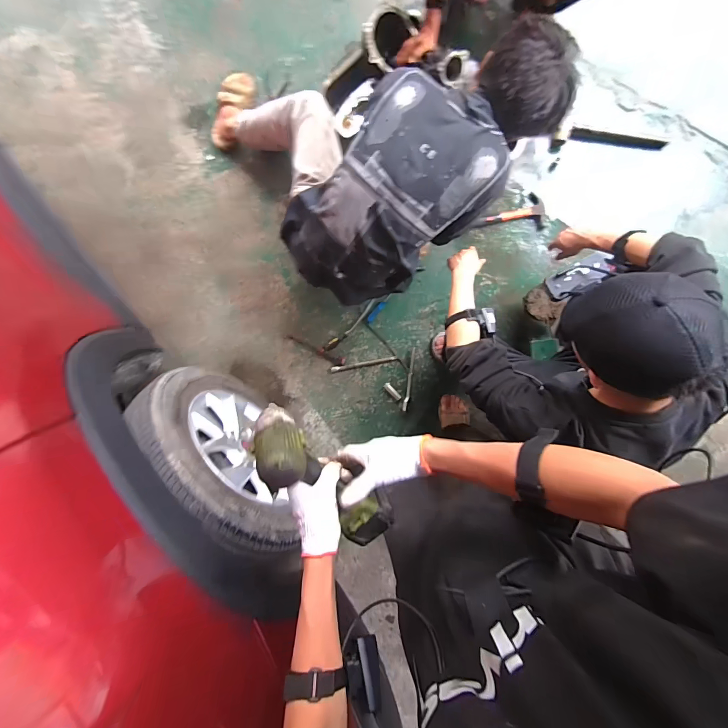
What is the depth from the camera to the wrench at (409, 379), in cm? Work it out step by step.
Edges: (415, 347), (404, 412)
Real span across the line of sight ≈ 23.8 cm
Span in pixels = √((415 − 404)² + (412 − 347)²) = 66 px
Focal length ≈ 360 px
Depth = focal length × real span ÷ span in pixels = 360 × 23.8 ÷ 66 = 129.8 cm
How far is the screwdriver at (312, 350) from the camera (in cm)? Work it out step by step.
Edges: (286, 335), (343, 364)
Real span across the line of sight ≈ 23.7 cm
Span in pixels = √((343 − 286)² + (364 − 335)²) = 64 px
Depth = focal length × real span ÷ span in pixels = 360 × 23.7 ÷ 64 = 133.3 cm
